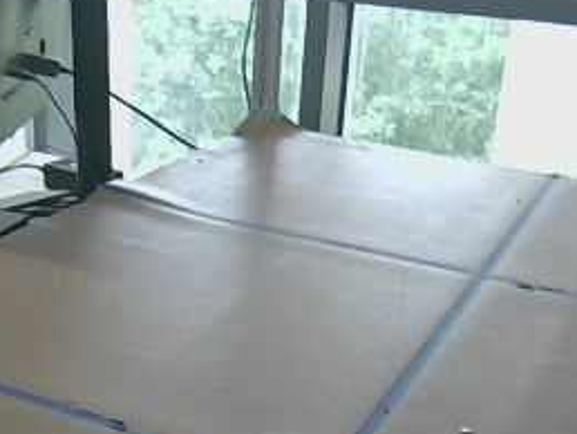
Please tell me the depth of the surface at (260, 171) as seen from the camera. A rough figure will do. 48 in
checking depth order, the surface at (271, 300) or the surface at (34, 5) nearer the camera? the surface at (271, 300)
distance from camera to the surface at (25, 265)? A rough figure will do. 34 in
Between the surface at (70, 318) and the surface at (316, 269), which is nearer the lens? the surface at (70, 318)
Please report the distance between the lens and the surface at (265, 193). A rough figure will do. 44 in
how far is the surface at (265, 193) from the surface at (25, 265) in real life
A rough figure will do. 13 in
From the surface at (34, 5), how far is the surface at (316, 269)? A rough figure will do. 18 in
